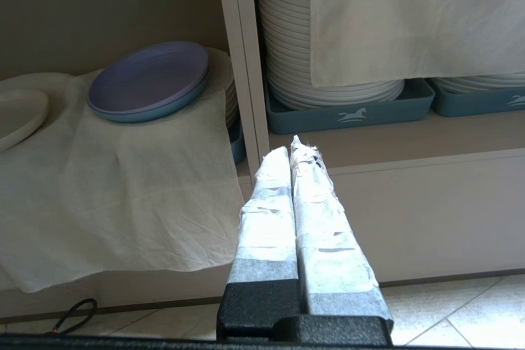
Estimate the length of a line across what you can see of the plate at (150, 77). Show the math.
Real span: about 19.2 cm
Edge pixels: (89, 104), (208, 53)
Span in pixels = sqrt((208 - 89)^2 + (104 - 53)^2) = 129 px
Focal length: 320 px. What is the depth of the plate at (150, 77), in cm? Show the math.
Depth = focal length * real span / span in pixels = 320 * 19.2 / 129 = 47.6 cm
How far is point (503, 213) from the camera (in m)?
0.533
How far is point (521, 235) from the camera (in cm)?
58.0
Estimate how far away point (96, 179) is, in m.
0.452
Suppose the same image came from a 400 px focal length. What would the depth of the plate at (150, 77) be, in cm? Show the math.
Depth = focal length * real span / span in pixels = 400 * 19.2 / 129 = 59.5 cm
